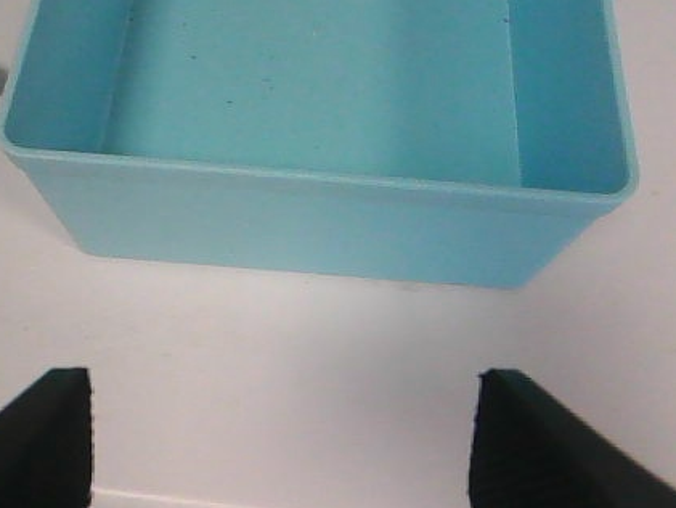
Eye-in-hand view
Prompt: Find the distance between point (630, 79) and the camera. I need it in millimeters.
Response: 452 millimeters from the camera.

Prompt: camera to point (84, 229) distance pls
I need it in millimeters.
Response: Close to 343 millimeters.

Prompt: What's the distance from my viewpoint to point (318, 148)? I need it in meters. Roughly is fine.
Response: Looks like 0.41 meters.

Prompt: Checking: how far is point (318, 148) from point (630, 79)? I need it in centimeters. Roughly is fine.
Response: approx 18 centimeters

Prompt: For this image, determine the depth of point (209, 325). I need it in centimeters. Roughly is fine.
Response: About 37 centimeters.

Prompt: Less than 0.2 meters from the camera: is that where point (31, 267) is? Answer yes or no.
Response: No

